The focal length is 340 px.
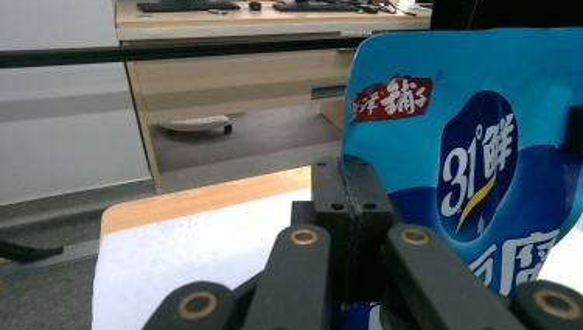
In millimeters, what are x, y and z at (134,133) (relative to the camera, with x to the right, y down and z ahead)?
(-648, -132, 1419)

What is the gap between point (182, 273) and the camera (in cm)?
41.8

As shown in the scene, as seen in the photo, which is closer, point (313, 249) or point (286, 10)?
point (313, 249)

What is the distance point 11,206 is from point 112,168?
0.387 meters

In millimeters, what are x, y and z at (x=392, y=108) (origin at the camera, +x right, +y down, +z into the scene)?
(40, -23, 132)

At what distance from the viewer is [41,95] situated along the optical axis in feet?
4.020

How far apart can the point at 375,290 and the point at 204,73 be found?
1474 mm

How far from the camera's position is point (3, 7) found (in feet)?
3.529

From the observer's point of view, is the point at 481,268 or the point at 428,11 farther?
the point at 428,11

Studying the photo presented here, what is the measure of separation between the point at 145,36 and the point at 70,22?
22.8 centimetres

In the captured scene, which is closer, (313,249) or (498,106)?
(313,249)

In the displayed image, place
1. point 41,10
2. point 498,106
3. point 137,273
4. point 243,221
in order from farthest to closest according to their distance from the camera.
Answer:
1. point 41,10
2. point 243,221
3. point 137,273
4. point 498,106

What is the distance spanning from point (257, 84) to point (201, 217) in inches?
44.93

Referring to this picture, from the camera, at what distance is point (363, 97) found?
0.127m

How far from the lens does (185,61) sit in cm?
139.0

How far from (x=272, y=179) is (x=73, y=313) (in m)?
0.865

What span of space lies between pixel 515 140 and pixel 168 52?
1.054 meters

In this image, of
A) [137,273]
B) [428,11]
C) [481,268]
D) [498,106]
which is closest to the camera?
[498,106]

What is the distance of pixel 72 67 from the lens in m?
1.221

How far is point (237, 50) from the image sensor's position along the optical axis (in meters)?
1.112

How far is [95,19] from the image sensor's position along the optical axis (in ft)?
3.866

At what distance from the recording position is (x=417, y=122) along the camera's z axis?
0.140 meters

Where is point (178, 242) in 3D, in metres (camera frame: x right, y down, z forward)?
(-0.153, 0.104, 0.463)
